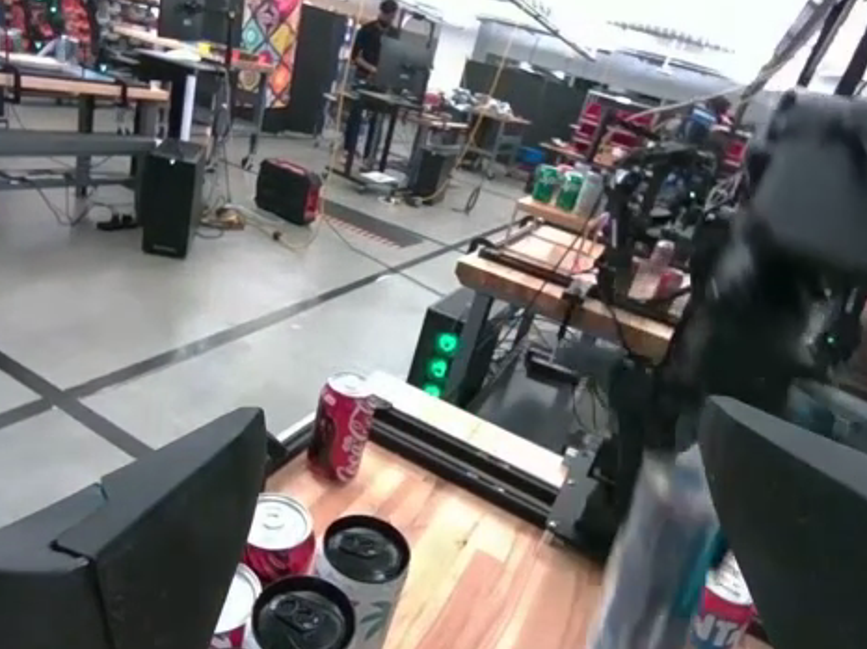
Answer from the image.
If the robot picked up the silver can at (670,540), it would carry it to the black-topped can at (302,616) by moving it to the left in the frame.
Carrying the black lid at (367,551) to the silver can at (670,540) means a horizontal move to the right in the frame.
